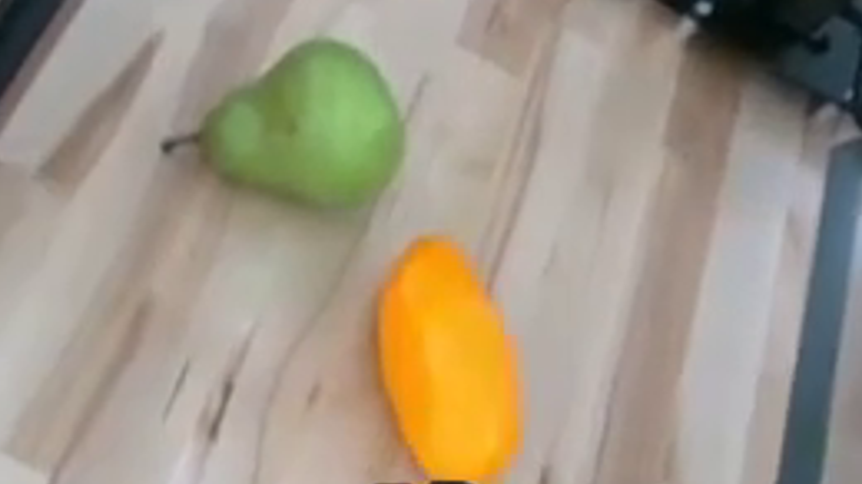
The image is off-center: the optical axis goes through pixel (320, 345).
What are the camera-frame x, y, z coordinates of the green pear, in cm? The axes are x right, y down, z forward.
(-0.4, -9.6, 46.6)
